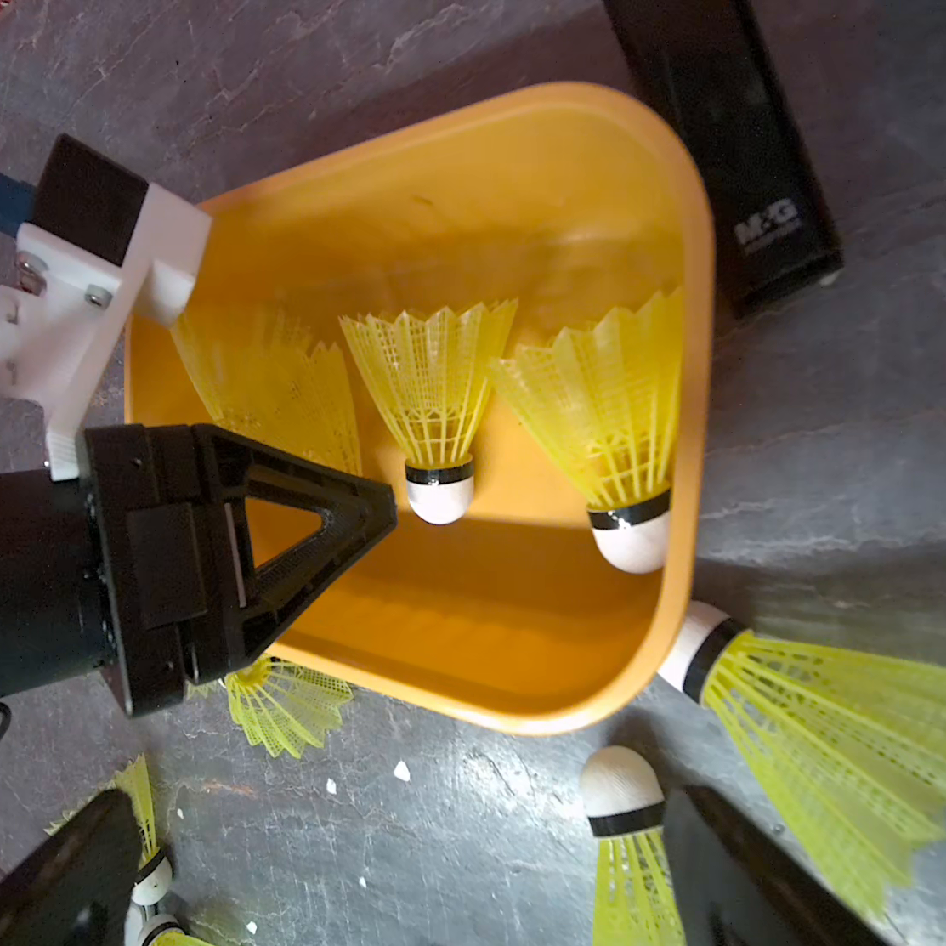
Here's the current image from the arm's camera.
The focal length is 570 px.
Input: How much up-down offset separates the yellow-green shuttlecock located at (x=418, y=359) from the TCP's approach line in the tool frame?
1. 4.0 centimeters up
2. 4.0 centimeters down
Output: 1
